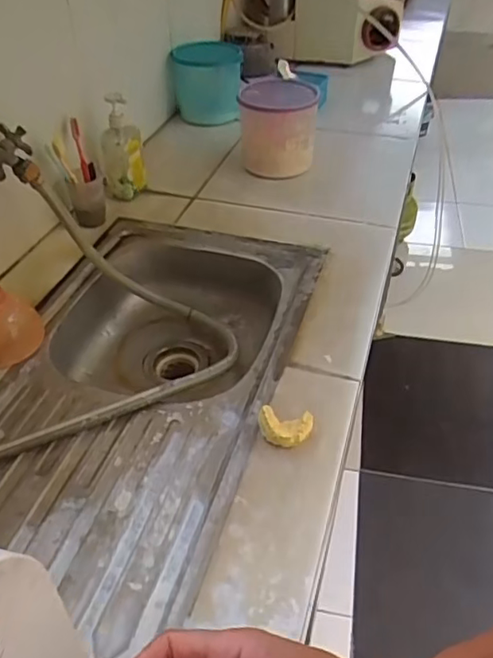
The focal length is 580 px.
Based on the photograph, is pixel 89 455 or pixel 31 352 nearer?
pixel 89 455

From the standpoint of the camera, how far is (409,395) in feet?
5.832

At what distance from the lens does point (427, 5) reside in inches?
84.88

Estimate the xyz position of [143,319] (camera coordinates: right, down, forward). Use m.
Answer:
(-0.185, -0.017, 1.034)

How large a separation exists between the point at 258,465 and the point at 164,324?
1.362 feet

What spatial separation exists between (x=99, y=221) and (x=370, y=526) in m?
1.019

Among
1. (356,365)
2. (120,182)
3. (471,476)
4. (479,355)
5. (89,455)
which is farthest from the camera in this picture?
(479,355)

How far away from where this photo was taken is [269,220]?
1070 mm

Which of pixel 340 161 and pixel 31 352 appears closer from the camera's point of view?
pixel 31 352

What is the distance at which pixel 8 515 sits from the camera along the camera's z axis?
64.0 cm

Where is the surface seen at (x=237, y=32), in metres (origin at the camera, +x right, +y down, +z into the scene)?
(-0.027, -0.871, 1.676)

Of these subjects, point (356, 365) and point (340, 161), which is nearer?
point (356, 365)

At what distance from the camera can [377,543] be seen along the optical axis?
1.465 meters

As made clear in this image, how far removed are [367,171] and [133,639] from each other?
3.610 ft

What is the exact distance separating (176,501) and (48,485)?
15.0cm

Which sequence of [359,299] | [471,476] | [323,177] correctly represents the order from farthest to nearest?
[471,476]
[323,177]
[359,299]

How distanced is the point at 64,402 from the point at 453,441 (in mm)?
1292

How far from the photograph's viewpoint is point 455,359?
1892mm

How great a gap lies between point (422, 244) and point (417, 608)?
1.550 metres

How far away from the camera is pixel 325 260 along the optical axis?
38.13 inches

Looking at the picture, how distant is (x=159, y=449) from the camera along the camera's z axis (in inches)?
27.67

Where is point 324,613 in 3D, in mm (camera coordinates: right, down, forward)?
(178, 653, 1333)

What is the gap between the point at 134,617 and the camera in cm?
54.9
